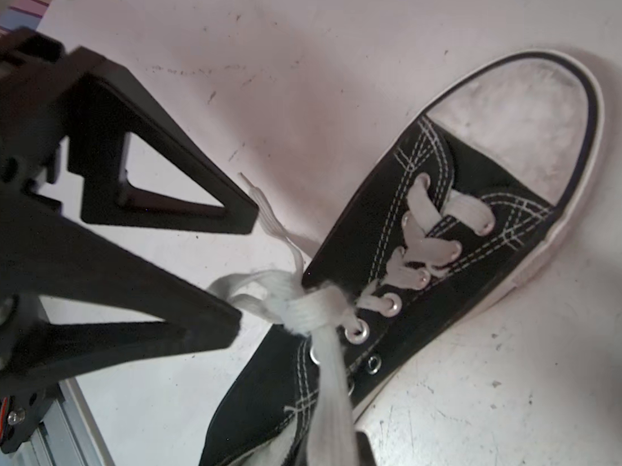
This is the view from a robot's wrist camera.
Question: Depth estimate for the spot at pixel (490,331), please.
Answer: Approximately 17.4 centimeters.

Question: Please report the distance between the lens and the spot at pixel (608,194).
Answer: 15.9 centimeters from the camera.

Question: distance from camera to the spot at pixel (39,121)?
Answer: About 12.4 centimeters from the camera.

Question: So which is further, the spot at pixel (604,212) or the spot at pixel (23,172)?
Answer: Farther: the spot at pixel (604,212)

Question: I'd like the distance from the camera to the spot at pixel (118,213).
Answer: I'd estimate 17.8 centimeters.

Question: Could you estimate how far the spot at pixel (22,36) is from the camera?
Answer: I'd say 14.2 centimeters.

